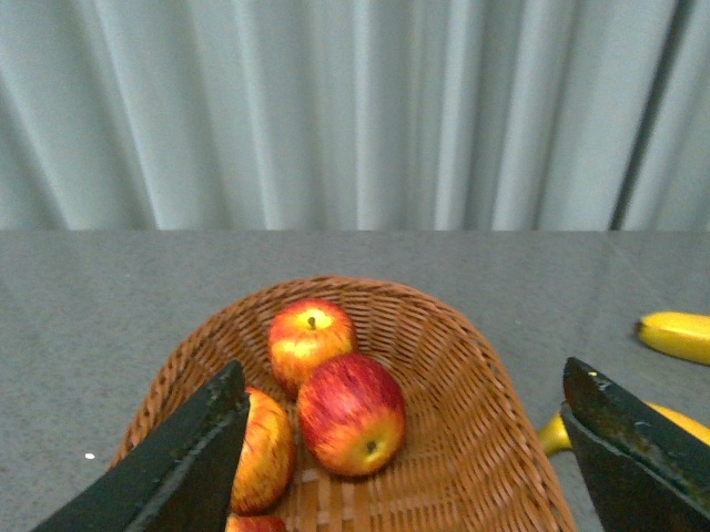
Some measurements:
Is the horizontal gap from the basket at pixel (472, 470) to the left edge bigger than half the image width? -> Yes.
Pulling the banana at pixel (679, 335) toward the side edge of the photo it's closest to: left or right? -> Right.
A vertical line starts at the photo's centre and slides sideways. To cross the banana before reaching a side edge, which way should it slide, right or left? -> Right.
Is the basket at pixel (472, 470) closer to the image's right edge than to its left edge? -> Yes.
